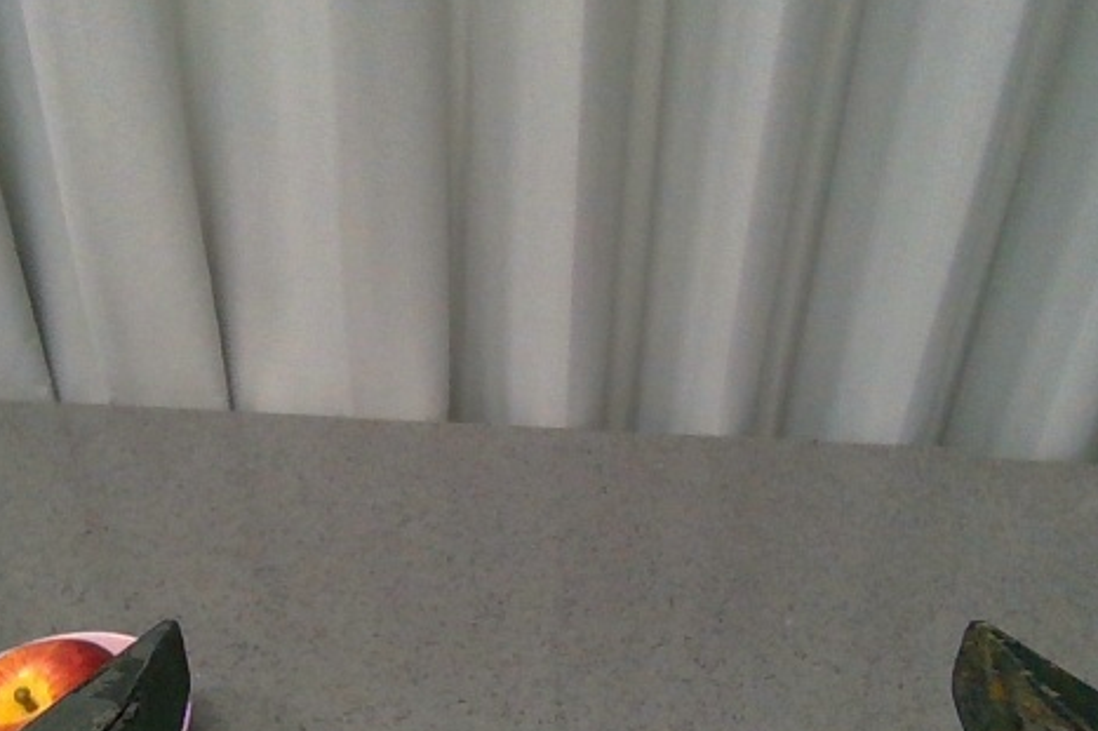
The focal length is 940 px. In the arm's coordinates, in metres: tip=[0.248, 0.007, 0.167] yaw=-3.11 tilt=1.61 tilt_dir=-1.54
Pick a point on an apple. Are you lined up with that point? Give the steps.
Apple: at (34, 675)
Where the gripper would land if lowered vertically: below the image
Gap right in the image ≈ -0.199 m
Gap up in the image ≈ 0.222 m
Image right, in the arm's axes = (cos(yaw), sin(yaw)) = (cos(-3.11), sin(-3.11)) = (-1.000, -0.032)
Image up, in the arm's axes = (-sin(yaw), cos(yaw)) = (0.032, -1.000)
Move = gap right · image right + gap up · image up = -0.199 · (-1.000, -0.032) + 0.222 · (0.032, -1.000) = (0.206, -0.216) m
New position = tip + move = (0.248, 0.007) + (0.206, -0.216) = (0.454, -0.209) m
Length of the move = √(0.206² + (-0.216)²) = 0.298 m
Lined up (within 0.02 m)? 0.298 ≥ 0.02, so no
